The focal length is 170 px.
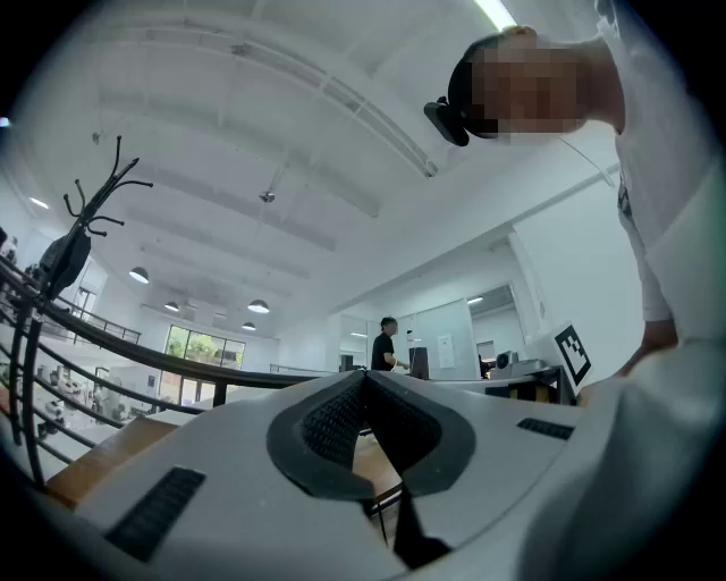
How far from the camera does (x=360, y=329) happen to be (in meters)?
5.574

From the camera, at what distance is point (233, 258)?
460.2cm

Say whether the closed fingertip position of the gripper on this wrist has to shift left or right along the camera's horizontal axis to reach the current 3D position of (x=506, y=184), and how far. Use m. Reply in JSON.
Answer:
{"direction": "right", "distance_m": 1.840}

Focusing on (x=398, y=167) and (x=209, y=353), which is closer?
(x=398, y=167)

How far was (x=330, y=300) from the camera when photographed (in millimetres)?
4375

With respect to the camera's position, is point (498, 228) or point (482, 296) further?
point (482, 296)

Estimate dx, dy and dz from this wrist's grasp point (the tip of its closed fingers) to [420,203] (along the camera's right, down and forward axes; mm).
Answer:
(970, -1589, 2655)

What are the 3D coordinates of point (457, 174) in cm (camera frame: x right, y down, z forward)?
(150.2, -188.6, 226.6)

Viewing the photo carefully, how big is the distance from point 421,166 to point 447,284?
3043mm

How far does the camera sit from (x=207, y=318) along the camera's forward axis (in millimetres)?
5620

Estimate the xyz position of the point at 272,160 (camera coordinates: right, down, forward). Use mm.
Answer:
(-1520, -2151, 2235)

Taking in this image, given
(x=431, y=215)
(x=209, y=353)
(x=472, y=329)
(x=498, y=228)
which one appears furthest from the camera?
(x=209, y=353)

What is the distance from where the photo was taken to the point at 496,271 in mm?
3498

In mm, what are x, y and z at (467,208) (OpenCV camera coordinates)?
(1446, -1157, 2064)

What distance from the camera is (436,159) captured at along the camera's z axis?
2.315 metres

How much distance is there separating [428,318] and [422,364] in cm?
289.6

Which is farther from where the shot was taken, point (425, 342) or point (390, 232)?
point (425, 342)

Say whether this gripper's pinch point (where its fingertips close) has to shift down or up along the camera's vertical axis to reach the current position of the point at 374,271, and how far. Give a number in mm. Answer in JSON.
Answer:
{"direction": "up", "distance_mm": 420}

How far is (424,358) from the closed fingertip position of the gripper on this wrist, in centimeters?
217.8

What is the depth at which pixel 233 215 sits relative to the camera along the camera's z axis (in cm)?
340.0

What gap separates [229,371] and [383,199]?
366.4 cm

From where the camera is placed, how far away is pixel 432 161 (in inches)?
91.00

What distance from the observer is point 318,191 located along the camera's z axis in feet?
10.257

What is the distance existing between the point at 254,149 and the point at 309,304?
13.956 feet

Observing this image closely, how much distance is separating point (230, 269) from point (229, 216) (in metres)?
2.478

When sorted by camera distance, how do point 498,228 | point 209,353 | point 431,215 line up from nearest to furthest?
point 498,228 < point 431,215 < point 209,353

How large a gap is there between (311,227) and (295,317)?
3.324 m
